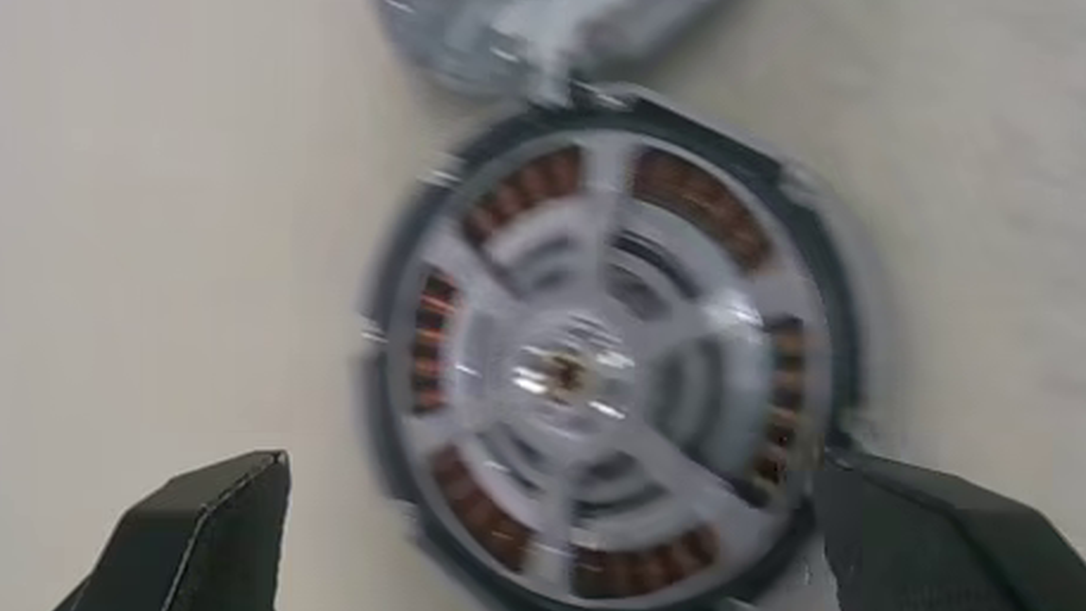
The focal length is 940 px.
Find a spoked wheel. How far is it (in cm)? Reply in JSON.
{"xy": [611, 369], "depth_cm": 14.0}
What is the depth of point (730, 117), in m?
0.15
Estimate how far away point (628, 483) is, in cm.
14.1
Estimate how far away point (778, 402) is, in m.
0.13
